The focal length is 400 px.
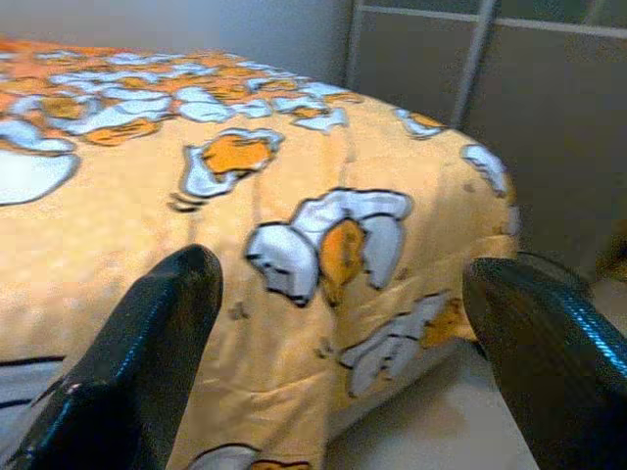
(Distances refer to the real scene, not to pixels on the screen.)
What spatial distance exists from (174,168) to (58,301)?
219 mm

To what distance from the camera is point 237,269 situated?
17.50 inches

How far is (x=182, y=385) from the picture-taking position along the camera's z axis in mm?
79

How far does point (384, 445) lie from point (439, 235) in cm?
49.9

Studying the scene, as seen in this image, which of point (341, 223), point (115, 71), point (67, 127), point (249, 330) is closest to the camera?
point (249, 330)

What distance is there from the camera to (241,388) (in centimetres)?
47.1

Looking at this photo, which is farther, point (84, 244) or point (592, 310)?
point (84, 244)

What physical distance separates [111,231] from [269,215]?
0.174 metres

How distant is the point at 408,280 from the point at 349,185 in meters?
0.184

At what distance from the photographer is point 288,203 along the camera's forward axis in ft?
1.669

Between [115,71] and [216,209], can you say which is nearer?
[216,209]

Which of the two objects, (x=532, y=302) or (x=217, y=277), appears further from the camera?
(x=217, y=277)

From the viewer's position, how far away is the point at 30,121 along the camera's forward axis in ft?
2.111

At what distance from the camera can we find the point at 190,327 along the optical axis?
0.270 ft

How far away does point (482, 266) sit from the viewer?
96 millimetres

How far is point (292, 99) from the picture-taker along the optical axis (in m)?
0.889

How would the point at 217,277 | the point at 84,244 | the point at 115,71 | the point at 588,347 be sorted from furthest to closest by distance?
1. the point at 115,71
2. the point at 84,244
3. the point at 217,277
4. the point at 588,347

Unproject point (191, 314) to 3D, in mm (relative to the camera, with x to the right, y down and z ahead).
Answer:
(-25, 17, 83)

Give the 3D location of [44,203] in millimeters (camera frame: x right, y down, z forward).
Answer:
(-299, -35, 442)

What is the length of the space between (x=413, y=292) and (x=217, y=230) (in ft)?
1.156

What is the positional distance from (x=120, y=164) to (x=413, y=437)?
31.61 inches

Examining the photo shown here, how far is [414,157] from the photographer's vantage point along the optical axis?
0.688 m

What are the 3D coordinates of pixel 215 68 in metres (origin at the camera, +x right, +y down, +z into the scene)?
(-0.289, -0.493, 1.172)
